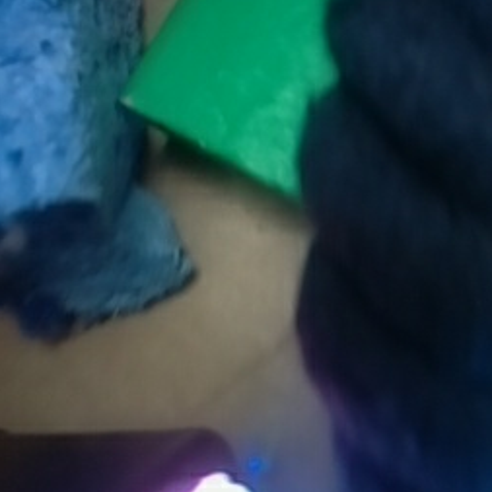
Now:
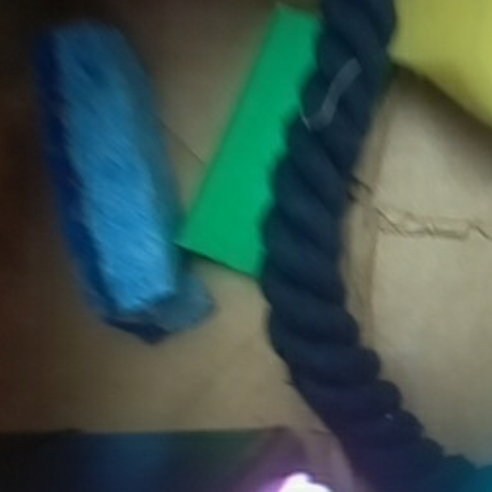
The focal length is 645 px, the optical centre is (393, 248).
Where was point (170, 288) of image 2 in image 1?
[79, 192]
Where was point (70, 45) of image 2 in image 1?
out of view
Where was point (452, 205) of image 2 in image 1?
out of view
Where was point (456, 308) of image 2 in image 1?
out of view
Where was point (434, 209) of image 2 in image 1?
out of view
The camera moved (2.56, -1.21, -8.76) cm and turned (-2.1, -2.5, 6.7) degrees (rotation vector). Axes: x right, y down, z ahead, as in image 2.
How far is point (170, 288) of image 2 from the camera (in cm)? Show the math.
In image 1: (79, 192)
Lens distortion: too large to triangulate
Depth ~ 13.7 cm
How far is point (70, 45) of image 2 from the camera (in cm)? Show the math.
In image 1: out of view, so can't triangulate
Depth ~ 14.3 cm
